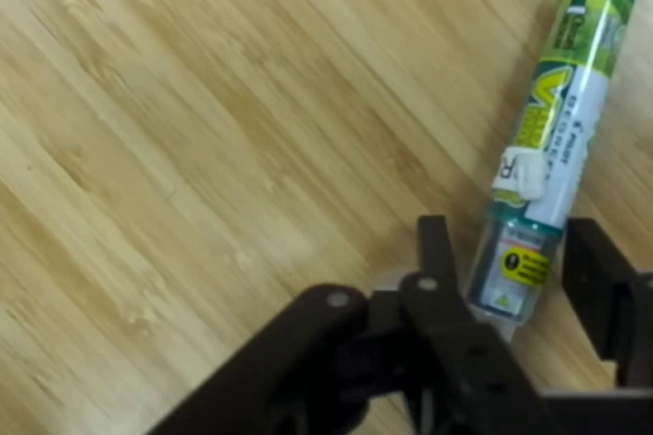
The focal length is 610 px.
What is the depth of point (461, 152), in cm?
17.9
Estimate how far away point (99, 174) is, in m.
0.17
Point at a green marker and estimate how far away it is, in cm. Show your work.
Pixel: (564, 97)
Opposite edges: (528, 93), (599, 117)
Size in pixels = √((599 − 528)² + (117 − 93)²) = 75 px
Actual size ≈ 2.0 cm
Distance = focal length × actual size ÷ size in pixels = 610 × 2.0 ÷ 75 = 16.3 cm
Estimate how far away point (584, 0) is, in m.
0.16
